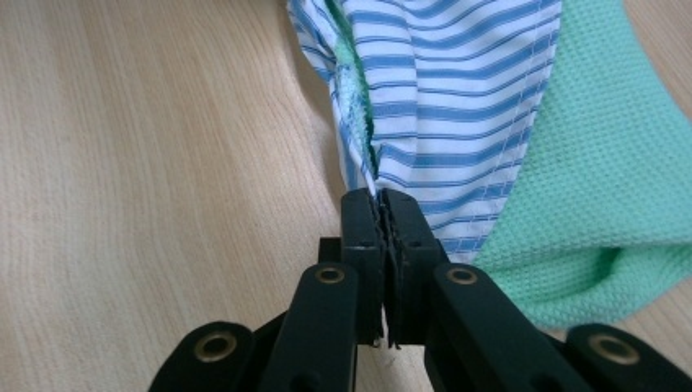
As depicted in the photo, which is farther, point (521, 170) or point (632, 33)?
point (632, 33)

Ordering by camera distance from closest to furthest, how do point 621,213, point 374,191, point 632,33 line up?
1. point 374,191
2. point 621,213
3. point 632,33

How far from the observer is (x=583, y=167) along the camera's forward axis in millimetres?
129

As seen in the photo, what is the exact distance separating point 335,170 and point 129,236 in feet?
0.240

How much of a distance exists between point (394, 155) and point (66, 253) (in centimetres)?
11.0

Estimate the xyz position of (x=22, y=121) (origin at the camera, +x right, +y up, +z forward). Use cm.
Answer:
(-11.6, 2.6, 12.6)

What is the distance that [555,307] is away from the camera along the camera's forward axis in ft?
0.332

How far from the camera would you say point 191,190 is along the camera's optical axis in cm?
12.4

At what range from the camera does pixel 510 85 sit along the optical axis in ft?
0.394

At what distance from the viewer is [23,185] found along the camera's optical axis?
0.120 metres

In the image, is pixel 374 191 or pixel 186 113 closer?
pixel 374 191

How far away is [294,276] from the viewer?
0.118 metres

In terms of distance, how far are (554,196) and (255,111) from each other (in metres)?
0.112

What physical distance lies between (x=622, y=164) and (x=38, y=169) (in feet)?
0.684

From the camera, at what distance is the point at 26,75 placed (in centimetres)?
13.2

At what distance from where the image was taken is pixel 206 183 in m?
0.125

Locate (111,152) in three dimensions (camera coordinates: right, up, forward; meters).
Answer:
(-0.083, 0.015, 0.126)

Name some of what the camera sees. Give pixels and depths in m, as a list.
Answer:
- striped cloth (456, 98): 0.121 m
